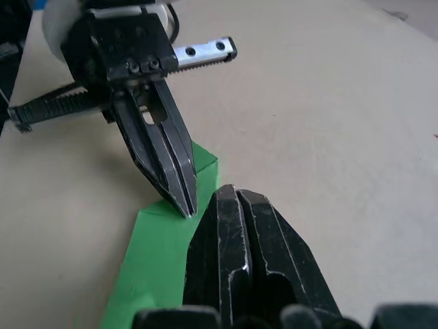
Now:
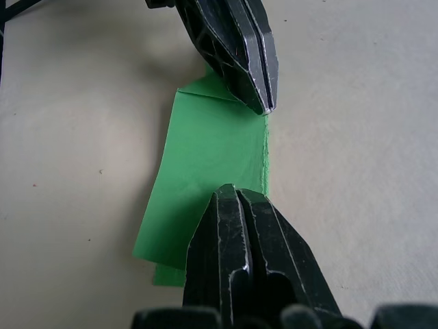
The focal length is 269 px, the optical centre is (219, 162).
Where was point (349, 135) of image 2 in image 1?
hidden
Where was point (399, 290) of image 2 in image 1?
out of view
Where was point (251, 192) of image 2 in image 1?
on the gripper
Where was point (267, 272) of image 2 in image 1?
on the gripper
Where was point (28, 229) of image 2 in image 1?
out of view
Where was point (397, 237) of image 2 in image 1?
out of view
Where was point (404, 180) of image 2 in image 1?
hidden
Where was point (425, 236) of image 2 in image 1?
out of view
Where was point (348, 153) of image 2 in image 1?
hidden
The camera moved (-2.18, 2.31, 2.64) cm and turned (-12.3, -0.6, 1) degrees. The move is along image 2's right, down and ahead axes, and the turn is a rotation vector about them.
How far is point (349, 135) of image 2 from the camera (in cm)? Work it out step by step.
In image 1: hidden, so can't triangulate
Estimated depth ≈ 11.7 cm
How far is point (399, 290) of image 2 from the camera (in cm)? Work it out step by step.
In image 1: out of view, so can't triangulate
Estimated depth ≈ 8.9 cm
